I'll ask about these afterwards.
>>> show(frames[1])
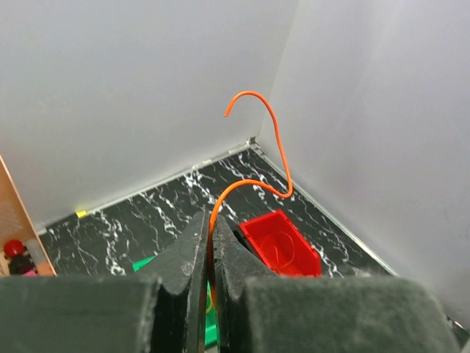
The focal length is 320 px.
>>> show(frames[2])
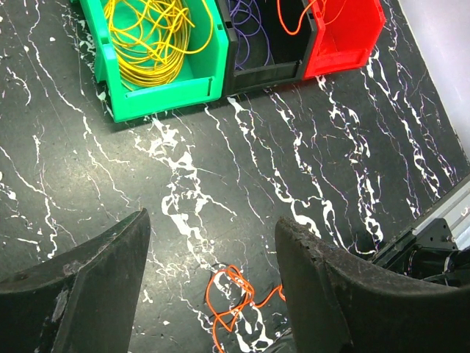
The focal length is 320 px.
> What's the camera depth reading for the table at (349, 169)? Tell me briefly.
The depth of the table at (349, 169) is 47.2 cm.
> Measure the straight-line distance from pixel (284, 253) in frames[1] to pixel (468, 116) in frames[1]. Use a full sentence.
The distance from pixel (284, 253) in frames[1] to pixel (468, 116) in frames[1] is 45.6 cm.
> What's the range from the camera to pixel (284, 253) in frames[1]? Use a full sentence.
Relative to the camera, pixel (284, 253) in frames[1] sits at a depth of 76.6 cm.
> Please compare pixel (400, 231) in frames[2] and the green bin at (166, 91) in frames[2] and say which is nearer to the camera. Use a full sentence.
Comparing pixel (400, 231) in frames[2] and the green bin at (166, 91) in frames[2], the smaller distance from the camera belongs to the green bin at (166, 91) in frames[2].
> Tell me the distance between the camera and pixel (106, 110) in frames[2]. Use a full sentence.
Pixel (106, 110) in frames[2] appears at a camera distance of 32.8 cm.
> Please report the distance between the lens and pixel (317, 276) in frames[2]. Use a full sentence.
The camera is separated from pixel (317, 276) in frames[2] by 8.9 cm.
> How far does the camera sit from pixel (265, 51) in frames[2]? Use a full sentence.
Relative to the camera, pixel (265, 51) in frames[2] sits at a depth of 42.6 cm.
